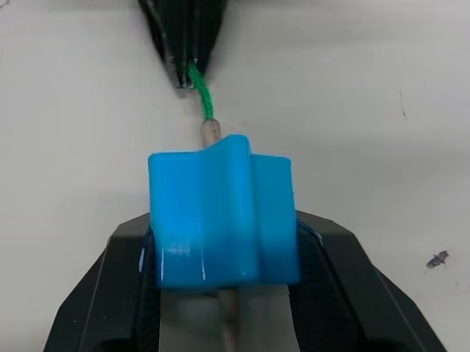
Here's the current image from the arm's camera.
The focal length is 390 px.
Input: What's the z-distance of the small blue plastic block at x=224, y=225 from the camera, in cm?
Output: ~7.4 cm
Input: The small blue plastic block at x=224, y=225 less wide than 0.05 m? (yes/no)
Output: Yes
